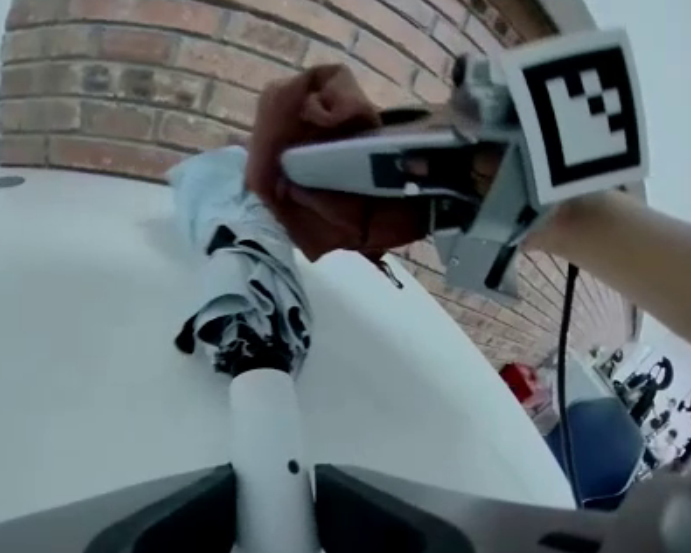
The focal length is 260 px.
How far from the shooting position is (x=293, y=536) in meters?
0.072

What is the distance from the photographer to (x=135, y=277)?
0.566ft

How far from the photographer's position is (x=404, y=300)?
0.415 meters

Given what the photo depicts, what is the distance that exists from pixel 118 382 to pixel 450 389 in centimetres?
28.5

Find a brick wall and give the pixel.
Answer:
[170, 41]

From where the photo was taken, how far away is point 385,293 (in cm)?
40.2

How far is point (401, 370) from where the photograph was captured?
9.56 inches

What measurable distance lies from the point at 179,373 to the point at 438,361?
0.879ft

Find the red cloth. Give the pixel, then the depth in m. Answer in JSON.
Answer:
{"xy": [315, 128], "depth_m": 0.153}

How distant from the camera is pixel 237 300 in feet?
0.418

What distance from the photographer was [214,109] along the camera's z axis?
363 millimetres

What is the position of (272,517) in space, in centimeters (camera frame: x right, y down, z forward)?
(-2.4, 9.3, 7.4)

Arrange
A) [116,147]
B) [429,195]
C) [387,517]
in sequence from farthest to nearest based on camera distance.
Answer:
[116,147] → [429,195] → [387,517]

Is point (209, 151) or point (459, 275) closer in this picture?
point (459, 275)

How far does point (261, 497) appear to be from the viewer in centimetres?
7.8

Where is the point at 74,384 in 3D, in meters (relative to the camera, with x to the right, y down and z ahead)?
(-0.137, 0.050, 0.082)

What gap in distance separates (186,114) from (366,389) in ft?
1.504

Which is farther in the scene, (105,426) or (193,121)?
(193,121)

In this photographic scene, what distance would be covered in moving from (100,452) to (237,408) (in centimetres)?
6.9
